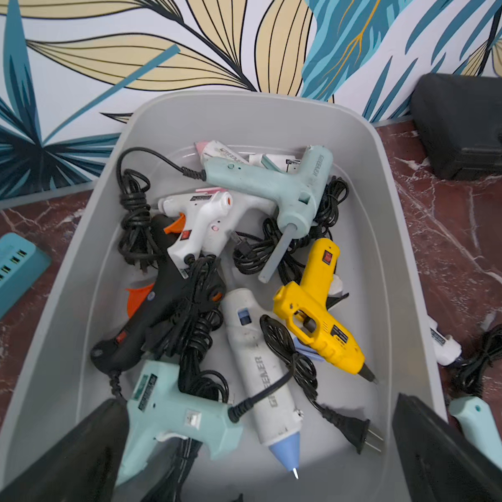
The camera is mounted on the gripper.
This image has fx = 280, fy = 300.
**Of right or left, which half of the picture lacks the plug at (362, 436)? Format: JSON**
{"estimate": "left"}

**After rotating the picture a whole turn, is the plug at (362, 436) on the left or right of the mint glue gun at (167, 413)? Format: JSON**
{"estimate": "right"}

**If the gripper is at the image centre, which way, right or left, must it move in the image to reach the mint glue gun at (167, 413)? Format: JSON**
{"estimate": "left"}

